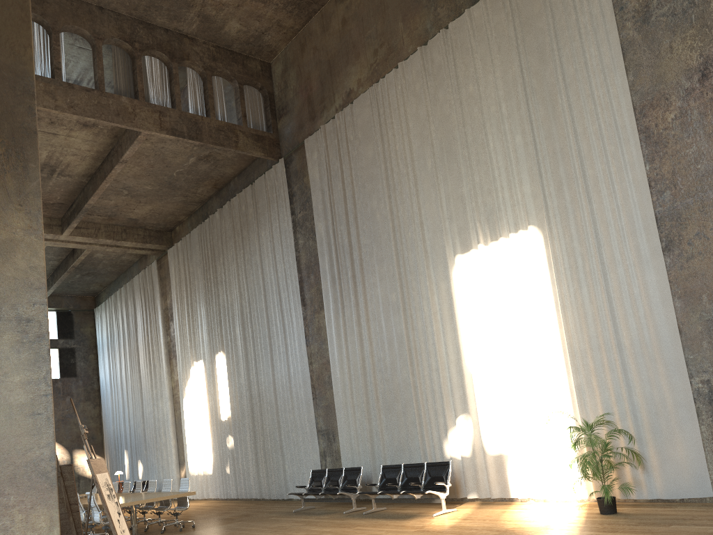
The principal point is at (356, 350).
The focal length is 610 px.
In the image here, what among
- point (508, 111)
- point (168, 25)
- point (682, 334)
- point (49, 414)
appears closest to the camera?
point (49, 414)

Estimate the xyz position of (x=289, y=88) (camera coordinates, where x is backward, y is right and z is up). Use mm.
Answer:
(-15720, -1726, 6732)

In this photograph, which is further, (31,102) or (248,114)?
(248,114)

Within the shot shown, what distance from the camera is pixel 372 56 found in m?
13.2

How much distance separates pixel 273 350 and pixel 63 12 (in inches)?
349

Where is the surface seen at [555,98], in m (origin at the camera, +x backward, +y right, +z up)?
(-9.56, 3.12, 3.93)

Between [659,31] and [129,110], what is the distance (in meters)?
10.6

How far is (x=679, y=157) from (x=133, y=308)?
67.6 ft

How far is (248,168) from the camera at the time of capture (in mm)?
17409

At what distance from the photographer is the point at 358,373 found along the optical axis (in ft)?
44.1

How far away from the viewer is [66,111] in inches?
501

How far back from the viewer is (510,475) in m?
10.3

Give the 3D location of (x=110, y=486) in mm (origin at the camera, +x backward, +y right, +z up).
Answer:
(-5764, -2319, -1283)

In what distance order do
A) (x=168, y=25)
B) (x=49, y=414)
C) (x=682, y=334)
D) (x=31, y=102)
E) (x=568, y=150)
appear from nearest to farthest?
1. (x=49, y=414)
2. (x=31, y=102)
3. (x=682, y=334)
4. (x=568, y=150)
5. (x=168, y=25)

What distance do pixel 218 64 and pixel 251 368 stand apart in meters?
7.87

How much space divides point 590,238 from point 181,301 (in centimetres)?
1478

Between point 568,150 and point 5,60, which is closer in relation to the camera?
point 5,60

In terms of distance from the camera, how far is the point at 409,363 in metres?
12.1

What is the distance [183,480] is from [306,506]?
2.84 m

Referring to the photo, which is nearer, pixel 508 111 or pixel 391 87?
pixel 508 111

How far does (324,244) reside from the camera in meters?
14.4

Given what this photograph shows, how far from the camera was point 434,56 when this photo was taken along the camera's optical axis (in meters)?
11.6

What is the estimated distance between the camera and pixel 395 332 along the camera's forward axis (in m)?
12.4
